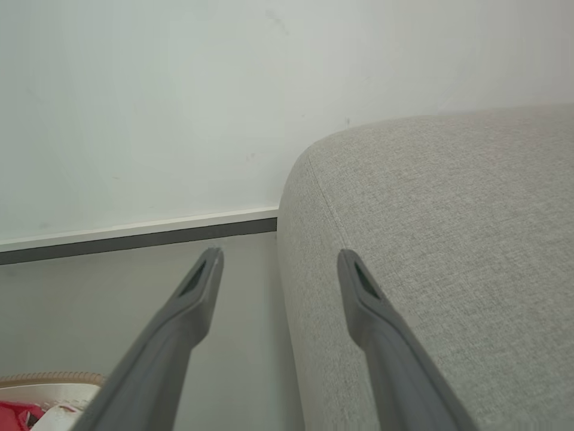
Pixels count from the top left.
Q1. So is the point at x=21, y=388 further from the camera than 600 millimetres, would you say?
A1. No

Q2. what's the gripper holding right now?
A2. nothing, it's empty

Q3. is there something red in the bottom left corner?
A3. yes, there's something red in the bottom left corner.

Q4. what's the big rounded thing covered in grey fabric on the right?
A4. it looks like part of a sofa or another upholstered seat.

